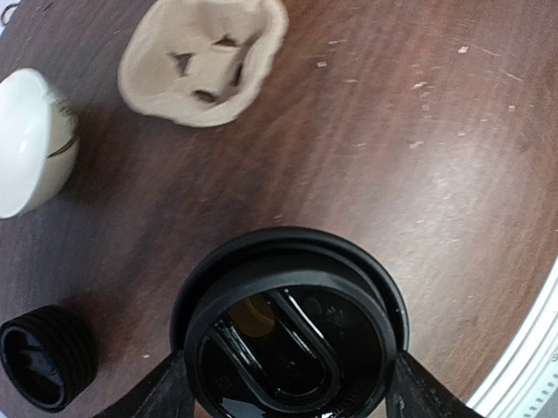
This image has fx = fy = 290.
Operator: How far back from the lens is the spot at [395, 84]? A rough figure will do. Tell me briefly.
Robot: Roughly 19 cm from the viewpoint.
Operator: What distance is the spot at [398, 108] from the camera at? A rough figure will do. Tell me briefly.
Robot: Somewhere near 20 cm.
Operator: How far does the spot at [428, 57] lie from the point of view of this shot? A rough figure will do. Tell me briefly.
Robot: Roughly 19 cm from the viewpoint.
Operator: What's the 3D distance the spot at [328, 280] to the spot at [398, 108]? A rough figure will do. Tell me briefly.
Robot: Looks like 16 cm.
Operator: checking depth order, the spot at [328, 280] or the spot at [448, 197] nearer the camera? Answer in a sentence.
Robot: Pretty sure it's the spot at [328, 280].
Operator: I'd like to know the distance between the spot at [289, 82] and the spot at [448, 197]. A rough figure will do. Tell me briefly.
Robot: Just about 15 cm.
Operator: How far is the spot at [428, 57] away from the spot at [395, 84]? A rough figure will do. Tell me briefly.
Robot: 4 cm or so.
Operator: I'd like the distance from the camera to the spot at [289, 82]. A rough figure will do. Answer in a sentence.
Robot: That's 20 cm.
